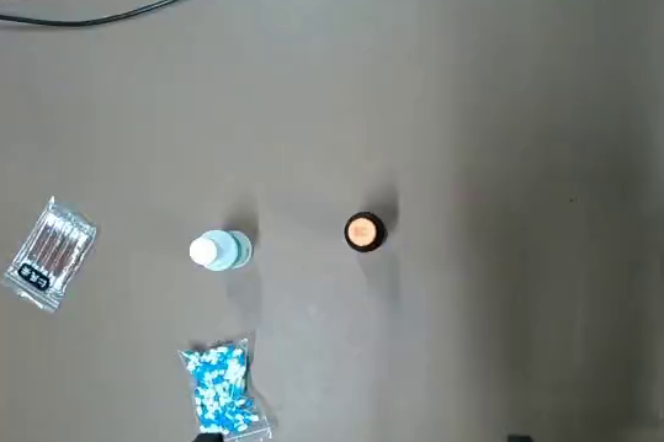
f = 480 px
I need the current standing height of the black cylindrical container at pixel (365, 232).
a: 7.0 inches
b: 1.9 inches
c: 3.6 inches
c

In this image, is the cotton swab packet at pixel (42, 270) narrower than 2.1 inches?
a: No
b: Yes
a

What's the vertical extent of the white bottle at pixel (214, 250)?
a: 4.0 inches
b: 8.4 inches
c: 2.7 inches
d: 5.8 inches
a

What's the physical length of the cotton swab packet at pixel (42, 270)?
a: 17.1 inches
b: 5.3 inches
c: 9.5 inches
b

